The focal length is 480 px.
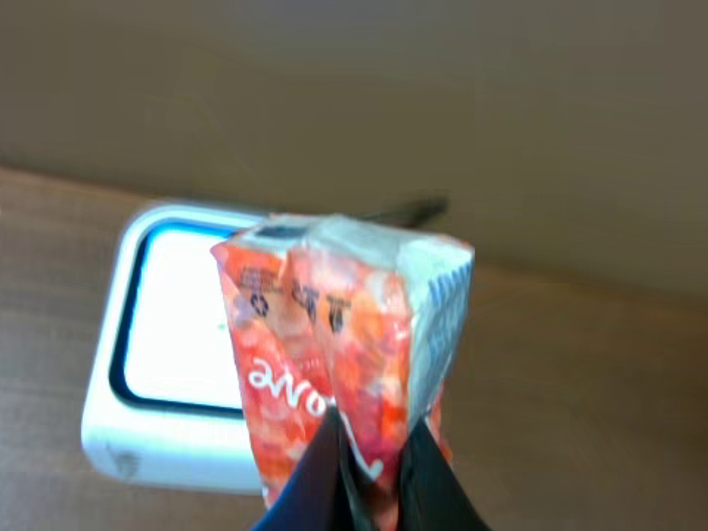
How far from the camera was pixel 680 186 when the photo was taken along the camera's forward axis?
0.879 feet

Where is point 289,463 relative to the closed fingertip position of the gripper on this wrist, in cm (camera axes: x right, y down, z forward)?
(-1.8, 0.9, 1.1)

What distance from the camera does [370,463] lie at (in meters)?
0.081

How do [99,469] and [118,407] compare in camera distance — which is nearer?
[118,407]

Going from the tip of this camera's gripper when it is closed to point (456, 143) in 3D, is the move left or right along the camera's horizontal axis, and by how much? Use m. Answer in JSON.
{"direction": "right", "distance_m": 0.053}

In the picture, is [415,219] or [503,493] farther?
[415,219]

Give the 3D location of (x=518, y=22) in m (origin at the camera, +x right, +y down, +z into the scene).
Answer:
(0.071, -0.105, 0.202)

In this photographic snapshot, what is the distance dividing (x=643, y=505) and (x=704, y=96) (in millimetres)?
238

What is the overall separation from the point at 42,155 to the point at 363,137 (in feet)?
0.717

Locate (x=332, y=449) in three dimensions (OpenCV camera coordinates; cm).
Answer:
(-0.3, 2.9, 7.7)

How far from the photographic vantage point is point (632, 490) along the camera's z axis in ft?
0.946

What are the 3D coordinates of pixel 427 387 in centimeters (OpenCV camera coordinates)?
(1.4, 2.2, 8.7)

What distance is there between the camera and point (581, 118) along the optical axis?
238 millimetres

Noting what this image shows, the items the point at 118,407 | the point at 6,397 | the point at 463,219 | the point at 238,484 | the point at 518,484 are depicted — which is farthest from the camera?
the point at 463,219

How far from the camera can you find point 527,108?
0.238 metres

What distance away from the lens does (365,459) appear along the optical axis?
81mm

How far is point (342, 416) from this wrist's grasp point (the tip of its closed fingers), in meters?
0.014

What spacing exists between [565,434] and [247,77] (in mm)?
285

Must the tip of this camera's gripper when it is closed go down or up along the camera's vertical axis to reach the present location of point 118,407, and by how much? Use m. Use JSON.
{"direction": "down", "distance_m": 0.025}

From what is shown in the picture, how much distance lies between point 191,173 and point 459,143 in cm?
17.5

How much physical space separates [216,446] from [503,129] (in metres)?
0.210

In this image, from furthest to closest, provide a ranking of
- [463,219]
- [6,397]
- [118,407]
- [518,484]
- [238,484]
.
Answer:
[463,219] > [518,484] > [6,397] > [238,484] > [118,407]

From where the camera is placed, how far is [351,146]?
27.9 centimetres

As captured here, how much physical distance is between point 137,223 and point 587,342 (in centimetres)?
30.1

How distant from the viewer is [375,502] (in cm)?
8.3

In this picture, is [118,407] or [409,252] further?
[118,407]

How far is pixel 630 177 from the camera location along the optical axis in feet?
0.880
